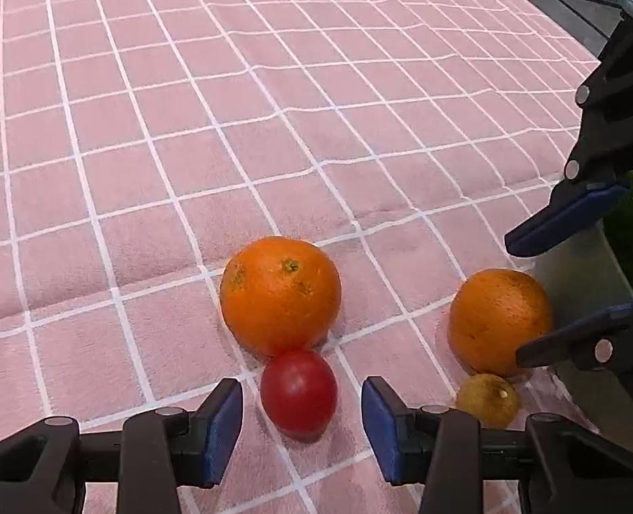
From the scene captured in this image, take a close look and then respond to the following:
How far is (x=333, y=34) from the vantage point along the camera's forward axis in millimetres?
358

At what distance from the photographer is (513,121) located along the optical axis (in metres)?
0.344

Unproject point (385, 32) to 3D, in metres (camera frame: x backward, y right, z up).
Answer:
(-0.380, 0.056, 0.182)

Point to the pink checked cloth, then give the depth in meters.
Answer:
[96, 142], 0.242 meters

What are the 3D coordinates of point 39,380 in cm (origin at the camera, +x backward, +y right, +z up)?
(-16.7, -10.4, -4.6)

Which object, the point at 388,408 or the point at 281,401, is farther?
the point at 281,401

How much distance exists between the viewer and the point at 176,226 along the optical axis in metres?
0.222

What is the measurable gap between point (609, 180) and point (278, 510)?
0.161 metres

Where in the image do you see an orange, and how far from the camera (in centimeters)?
(280, 293), 17.6 centimeters

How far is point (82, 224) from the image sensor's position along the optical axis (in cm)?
21.1

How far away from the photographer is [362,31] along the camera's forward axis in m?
0.371

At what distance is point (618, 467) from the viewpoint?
75 mm

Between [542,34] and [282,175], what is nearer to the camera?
[282,175]

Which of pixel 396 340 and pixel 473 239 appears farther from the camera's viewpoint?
pixel 473 239

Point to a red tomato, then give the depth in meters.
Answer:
[299,393], 0.169 meters

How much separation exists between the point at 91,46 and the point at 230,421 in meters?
0.276

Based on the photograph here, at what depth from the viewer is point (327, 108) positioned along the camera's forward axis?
29.9 cm

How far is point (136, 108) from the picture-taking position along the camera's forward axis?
0.864ft

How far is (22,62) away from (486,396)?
0.325m

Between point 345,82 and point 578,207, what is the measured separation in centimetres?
20.2
